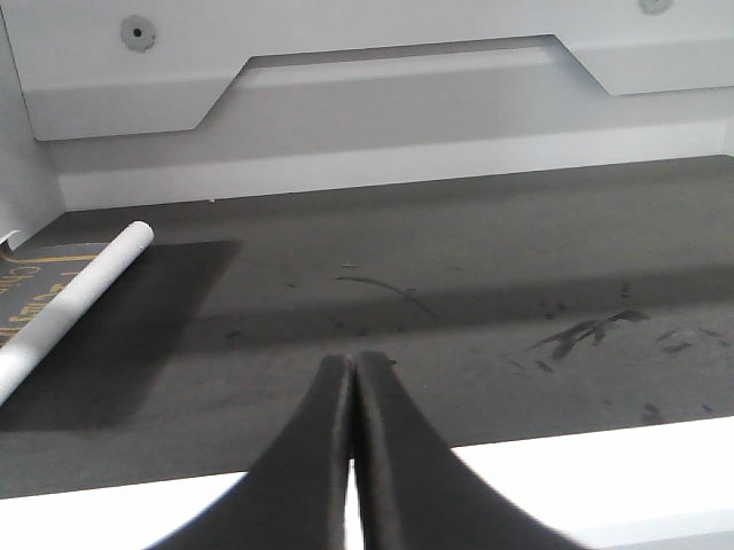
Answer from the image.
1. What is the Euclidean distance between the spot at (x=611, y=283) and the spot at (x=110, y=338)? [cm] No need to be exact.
51cm
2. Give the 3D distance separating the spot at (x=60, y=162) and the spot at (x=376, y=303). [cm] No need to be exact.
69cm
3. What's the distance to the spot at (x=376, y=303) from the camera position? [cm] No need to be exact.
59cm
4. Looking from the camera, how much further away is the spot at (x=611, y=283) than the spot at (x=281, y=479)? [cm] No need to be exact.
52cm
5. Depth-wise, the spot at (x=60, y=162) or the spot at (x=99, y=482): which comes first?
the spot at (x=99, y=482)
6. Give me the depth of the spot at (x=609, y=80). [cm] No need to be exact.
98cm
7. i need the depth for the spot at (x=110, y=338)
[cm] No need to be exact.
56cm
